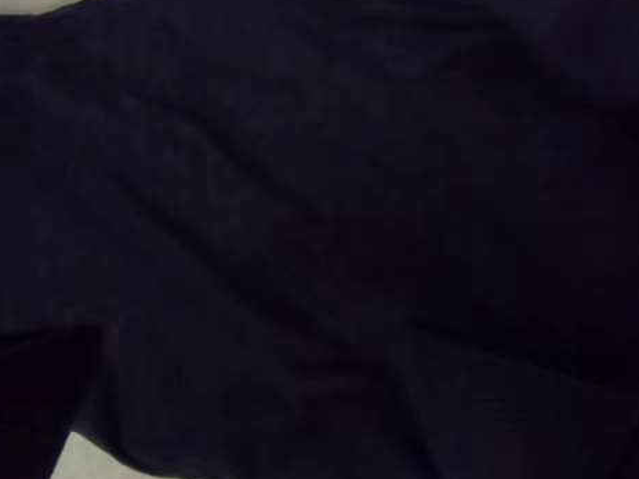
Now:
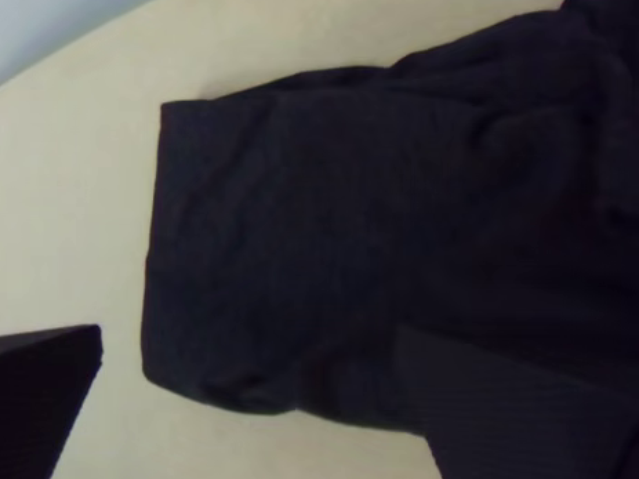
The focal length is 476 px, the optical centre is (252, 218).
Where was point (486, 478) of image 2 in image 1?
on the gripper
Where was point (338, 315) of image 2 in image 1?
[399, 382]
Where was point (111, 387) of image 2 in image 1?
out of view
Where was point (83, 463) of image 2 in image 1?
out of view
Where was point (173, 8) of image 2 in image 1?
out of view
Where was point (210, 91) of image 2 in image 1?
out of view
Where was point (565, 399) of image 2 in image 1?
on the gripper
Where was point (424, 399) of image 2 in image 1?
on the gripper
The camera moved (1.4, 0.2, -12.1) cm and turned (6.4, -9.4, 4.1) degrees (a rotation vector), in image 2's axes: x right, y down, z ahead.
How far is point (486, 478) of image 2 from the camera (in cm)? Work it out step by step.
Same point in image 1: it moves with the camera, so can't triangulate
Depth by eye ≈ 6.7 cm
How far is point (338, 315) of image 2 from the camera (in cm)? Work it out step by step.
Same point in image 1: (399, 382)
Lens distortion: too large to triangulate
Depth by eye ≈ 21.1 cm
